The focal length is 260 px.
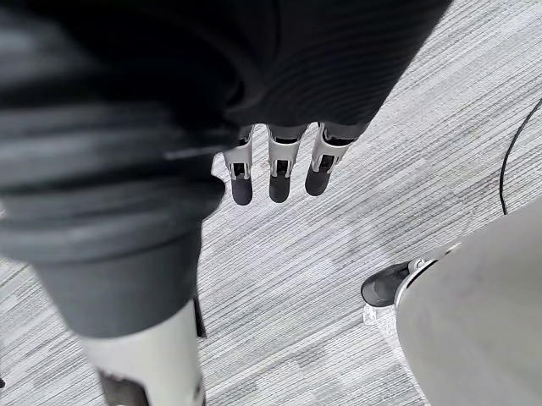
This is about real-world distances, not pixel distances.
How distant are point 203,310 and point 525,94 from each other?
32.78 inches

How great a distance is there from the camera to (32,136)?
38 mm

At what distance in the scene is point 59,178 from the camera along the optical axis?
0.041 meters

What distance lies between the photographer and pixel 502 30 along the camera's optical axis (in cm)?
50.4

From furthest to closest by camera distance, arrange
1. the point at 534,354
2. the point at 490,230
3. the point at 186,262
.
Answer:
1. the point at 490,230
2. the point at 534,354
3. the point at 186,262

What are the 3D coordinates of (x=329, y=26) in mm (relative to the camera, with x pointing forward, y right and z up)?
(48, 13, 35)

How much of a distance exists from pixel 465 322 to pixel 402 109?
0.526 meters

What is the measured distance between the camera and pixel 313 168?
0.488 feet

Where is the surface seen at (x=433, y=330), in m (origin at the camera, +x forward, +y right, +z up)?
(0.167, 0.112, -0.076)

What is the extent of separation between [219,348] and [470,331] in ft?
1.926

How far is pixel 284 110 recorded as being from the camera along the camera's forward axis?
0.071 m

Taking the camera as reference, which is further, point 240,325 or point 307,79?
point 240,325

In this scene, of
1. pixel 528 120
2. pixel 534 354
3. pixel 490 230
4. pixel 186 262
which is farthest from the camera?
pixel 528 120

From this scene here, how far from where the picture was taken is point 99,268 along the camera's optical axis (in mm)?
48

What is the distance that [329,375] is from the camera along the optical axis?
540 millimetres

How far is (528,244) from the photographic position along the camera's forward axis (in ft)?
0.456

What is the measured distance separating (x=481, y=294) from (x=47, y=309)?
1.112 m

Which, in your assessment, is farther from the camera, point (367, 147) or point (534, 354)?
point (367, 147)

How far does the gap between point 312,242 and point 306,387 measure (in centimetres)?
31.1

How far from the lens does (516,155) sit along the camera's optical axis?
483 mm

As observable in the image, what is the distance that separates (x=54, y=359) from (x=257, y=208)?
0.808 m

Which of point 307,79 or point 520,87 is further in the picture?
point 520,87

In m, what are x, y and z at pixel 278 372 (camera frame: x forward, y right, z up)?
(0.572, 0.035, -0.354)
